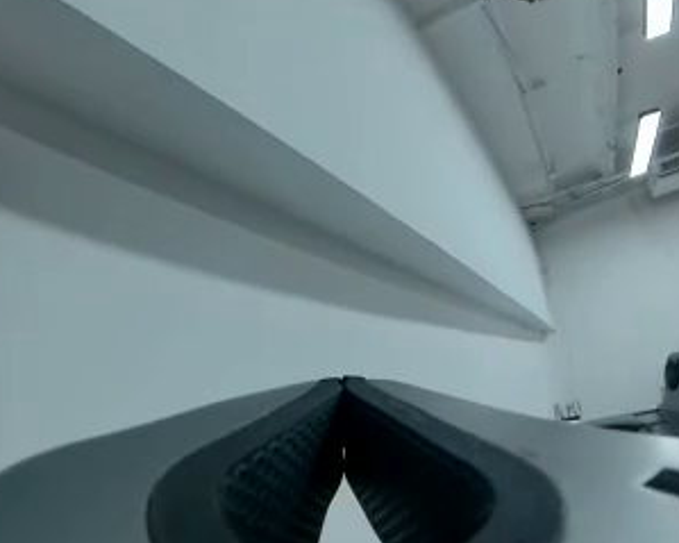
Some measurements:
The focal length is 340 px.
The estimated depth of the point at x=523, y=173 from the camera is 10.5 feet.
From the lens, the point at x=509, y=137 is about 8.9 feet away.
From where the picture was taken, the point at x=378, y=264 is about 2.9 feet away.
